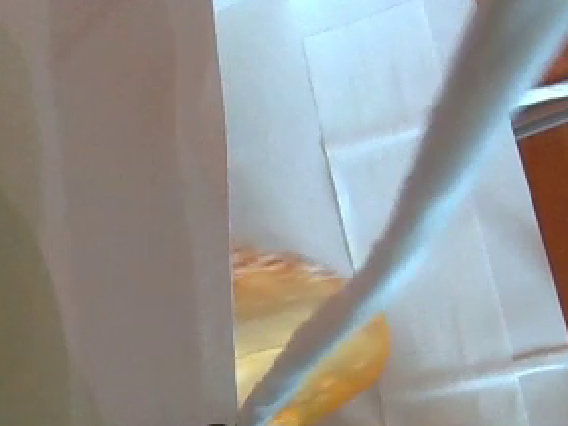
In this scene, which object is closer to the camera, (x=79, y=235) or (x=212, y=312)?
(x=212, y=312)

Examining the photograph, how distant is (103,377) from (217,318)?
2.8 centimetres

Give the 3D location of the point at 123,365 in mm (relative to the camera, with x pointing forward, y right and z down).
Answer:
(123, -26, 24)

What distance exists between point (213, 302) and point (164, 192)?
20mm

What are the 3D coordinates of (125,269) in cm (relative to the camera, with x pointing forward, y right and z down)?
(12.4, -2.6, 0.9)

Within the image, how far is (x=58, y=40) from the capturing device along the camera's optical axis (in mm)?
142

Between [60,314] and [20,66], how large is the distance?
5.1cm

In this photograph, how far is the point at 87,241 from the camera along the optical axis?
0.131m

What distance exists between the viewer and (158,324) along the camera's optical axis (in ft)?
0.387

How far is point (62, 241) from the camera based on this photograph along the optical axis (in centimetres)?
13.6

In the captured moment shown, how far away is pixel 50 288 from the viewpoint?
0.136 m

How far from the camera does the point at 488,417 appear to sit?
0.198 meters

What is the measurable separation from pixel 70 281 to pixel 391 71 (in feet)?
0.413

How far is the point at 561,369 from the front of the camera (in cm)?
19.6

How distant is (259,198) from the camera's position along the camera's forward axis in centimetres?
22.8

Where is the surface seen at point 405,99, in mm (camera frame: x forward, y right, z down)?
(225, 35, -33)

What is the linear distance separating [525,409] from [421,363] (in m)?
0.027

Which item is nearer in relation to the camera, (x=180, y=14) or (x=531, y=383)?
(x=180, y=14)

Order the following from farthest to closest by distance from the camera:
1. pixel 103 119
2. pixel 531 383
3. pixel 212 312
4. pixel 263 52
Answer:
1. pixel 263 52
2. pixel 531 383
3. pixel 103 119
4. pixel 212 312

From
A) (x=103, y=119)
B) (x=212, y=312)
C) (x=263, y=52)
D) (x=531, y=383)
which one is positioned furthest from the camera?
(x=263, y=52)

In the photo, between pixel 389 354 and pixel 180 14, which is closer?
pixel 180 14

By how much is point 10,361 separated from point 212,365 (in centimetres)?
5.1

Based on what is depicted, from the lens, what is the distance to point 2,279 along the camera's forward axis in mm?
145
